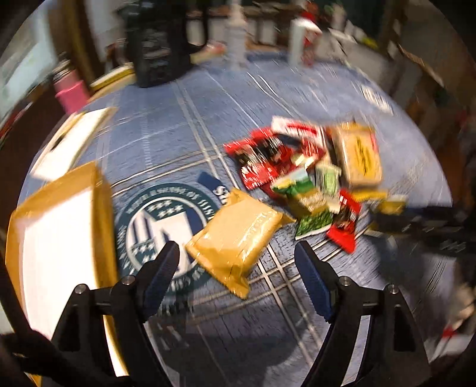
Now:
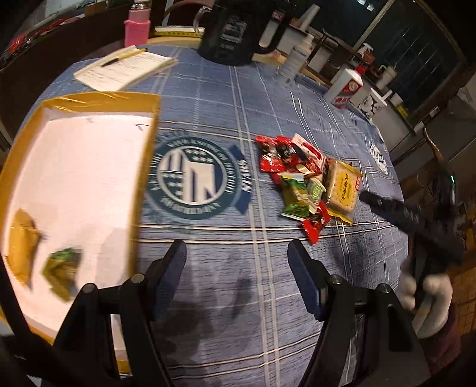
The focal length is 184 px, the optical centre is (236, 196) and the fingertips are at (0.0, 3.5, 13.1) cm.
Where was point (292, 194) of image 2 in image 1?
[299, 205]
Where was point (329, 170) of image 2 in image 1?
[334, 144]
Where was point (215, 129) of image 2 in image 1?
[173, 164]
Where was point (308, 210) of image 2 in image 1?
[329, 211]
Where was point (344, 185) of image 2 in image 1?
[361, 153]
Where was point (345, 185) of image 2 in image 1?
[362, 152]
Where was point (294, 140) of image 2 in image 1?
[275, 127]
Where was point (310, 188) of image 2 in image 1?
[321, 181]
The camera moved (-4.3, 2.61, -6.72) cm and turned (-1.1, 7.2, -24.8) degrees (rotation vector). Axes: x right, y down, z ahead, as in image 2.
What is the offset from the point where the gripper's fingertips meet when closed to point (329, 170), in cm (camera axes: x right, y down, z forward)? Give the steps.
Match in image 1: (334, 144)
Lens distortion: too large to triangulate
Depth by eye ≈ 27.9 cm
Right of the camera ≈ 15.6 cm
Down from the camera ≈ -4.4 cm
From the fingertips = (right, down, depth) − fingertips = (15.6, -4.4, 27.9) − (0.0, 3.5, 13.1) = (15.6, -7.9, 14.8) cm
Between the fingers? no
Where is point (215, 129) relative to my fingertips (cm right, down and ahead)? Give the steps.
Match in image 1: (173, 164)
Lens distortion: small
Corrected for the turn = (173, 164) rotated by (1.1, -7.2, 24.8) degrees = (168, 129)
Disparity in x = 168 − 215 = -47 px
Pixels from centre = 168 − 236 = -68 px
Depth = (focal length × move right − pixels from centre × move ahead) / disparity = (184 × (-4.3) − (-68) × (-6.72)) / (-47) = (-791.2 − 456.96) / (-47) = -1248.16 / (-47) = 26.6 cm
Right of the camera ≈ -3.2 cm
Down from the camera ≈ -10.2 cm
From the fingertips = (right, down, depth) − fingertips = (-3.2, -10.2, 26.6) − (0.0, 3.5, 13.1) = (-3.2, -13.7, 13.5) cm
Between the fingers? no
